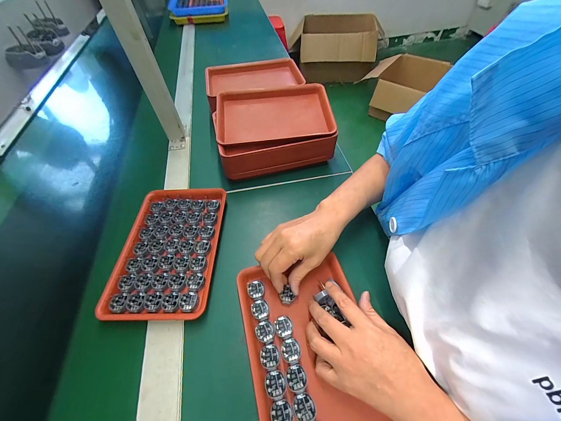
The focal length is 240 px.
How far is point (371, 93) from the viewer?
5.997ft

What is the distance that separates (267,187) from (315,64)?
1774 millimetres

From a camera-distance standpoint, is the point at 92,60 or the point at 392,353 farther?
the point at 92,60

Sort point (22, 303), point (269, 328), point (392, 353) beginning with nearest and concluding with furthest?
point (392, 353)
point (269, 328)
point (22, 303)

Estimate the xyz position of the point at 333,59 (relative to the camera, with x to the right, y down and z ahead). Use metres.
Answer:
(0.414, -1.177, 1.860)

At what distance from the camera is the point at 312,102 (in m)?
0.540

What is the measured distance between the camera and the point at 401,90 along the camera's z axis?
164.0cm

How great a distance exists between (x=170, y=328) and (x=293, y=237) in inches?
8.54

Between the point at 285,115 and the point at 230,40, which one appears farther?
the point at 230,40

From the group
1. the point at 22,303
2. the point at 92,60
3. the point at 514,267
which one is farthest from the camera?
the point at 92,60

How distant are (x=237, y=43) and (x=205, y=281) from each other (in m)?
0.953

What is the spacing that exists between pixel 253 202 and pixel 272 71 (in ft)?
1.358

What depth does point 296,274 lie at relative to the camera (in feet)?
1.107

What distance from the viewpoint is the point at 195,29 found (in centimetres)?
106.1

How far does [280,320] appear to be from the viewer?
0.333 meters

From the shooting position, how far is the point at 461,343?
0.222 metres

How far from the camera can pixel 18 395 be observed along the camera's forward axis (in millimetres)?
693

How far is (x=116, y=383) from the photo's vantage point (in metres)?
0.872

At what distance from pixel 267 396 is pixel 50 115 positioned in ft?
4.996

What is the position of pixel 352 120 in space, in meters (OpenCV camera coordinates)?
(0.531, -0.667, 1.775)

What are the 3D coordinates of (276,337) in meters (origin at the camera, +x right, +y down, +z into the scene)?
(-0.006, 0.170, 0.319)

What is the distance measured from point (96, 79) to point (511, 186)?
1458 mm

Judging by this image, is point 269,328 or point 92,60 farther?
point 92,60
